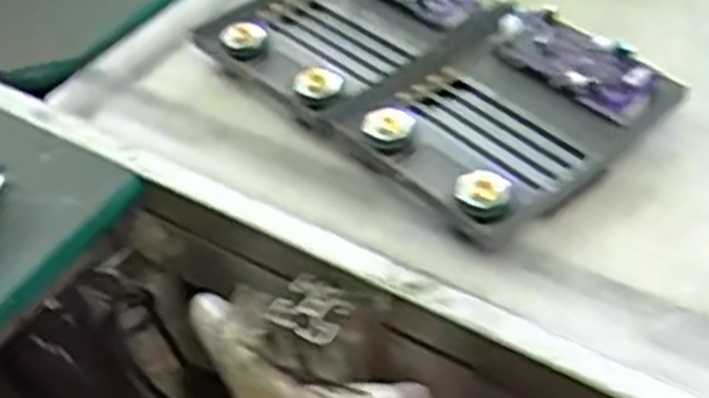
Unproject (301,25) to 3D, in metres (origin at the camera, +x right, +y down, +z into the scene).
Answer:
(-0.042, -0.139, 0.741)

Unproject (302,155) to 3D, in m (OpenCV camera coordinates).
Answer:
(-0.035, -0.030, 0.631)

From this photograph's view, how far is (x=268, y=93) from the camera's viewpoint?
66.0 cm

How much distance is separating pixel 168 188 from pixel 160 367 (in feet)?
0.631

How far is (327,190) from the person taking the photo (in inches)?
23.84

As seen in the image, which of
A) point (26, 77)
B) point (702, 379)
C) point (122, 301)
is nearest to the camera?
point (702, 379)

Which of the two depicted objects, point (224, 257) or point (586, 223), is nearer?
point (586, 223)

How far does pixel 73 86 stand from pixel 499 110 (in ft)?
1.078

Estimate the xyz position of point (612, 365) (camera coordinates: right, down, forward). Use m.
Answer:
(0.133, 0.086, 0.474)

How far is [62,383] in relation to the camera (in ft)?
4.174

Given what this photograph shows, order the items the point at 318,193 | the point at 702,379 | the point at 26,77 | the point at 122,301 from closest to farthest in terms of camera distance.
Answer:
the point at 702,379 < the point at 318,193 < the point at 122,301 < the point at 26,77

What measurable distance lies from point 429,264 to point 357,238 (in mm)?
55

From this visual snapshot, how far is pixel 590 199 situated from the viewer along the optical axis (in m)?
0.566

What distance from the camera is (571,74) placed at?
61.5cm

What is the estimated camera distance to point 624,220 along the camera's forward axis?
549 millimetres

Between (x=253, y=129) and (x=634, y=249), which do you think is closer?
(x=634, y=249)

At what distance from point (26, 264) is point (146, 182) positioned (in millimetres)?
95

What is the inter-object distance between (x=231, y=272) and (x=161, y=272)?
7.8 cm

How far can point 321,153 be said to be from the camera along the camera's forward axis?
62.6cm

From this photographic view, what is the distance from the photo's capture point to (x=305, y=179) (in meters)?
0.616

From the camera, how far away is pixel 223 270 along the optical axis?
65.2 centimetres

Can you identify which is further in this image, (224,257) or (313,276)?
(224,257)

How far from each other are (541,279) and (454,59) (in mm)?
199
